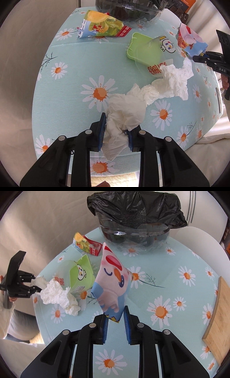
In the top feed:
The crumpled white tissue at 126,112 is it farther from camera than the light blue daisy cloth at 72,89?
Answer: no
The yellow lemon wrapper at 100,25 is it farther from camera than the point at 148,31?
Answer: no
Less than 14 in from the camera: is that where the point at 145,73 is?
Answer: yes
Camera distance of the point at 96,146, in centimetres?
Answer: 6.4 cm
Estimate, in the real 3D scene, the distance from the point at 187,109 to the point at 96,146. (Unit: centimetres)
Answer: 23.4 cm
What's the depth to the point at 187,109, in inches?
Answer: 6.8 in
